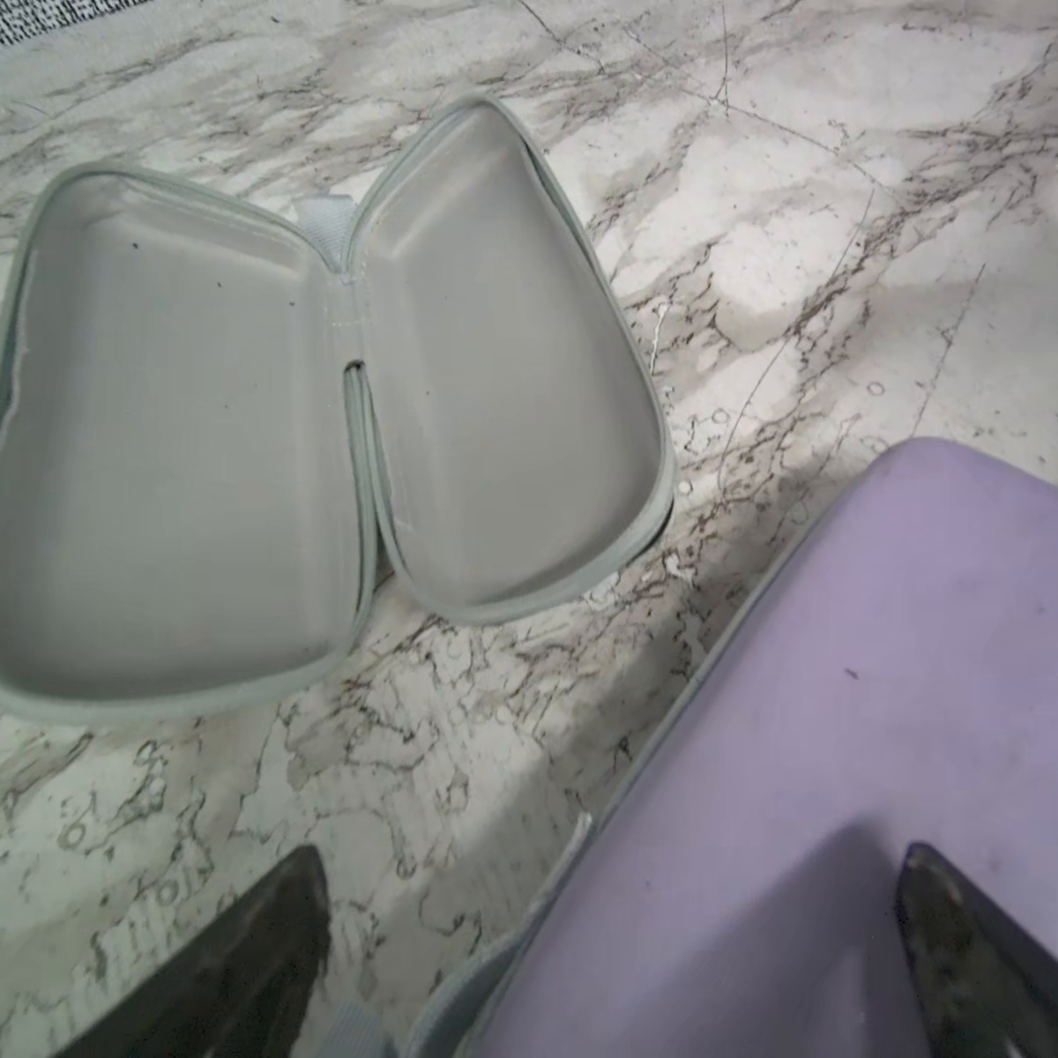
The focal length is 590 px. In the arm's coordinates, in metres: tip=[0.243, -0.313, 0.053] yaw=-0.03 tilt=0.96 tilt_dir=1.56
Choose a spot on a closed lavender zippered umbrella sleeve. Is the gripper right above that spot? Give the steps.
Closed lavender zippered umbrella sleeve: pixel (922, 696)
Going straight down, the gripper lands at: (600, 875)
Offset right in the picture: about 0.057 m
Offset up in the picture: about 0.027 m
Picture right, in the arm's axes = (cos(yaw), sin(yaw)) = (cos(-0.03), sin(-0.03)) = (1.000, -0.030)
Picture up, in the arm's axes = (-sin(yaw), cos(yaw)) = (0.030, 1.000)
Move = offset right * picture right + offset up * picture up = 0.057 * (1.000, -0.030) + 0.027 * (0.030, 1.000) = (0.058, 0.025) m
Target = tip + move = (0.243, -0.313) + (0.058, 0.025) = (0.301, -0.288) m
Length of the move = sqrt(0.058^2 + 0.025^2) = 0.063 m
Lined up (within 0.02 m)? 0.063 >= 0.02, so no
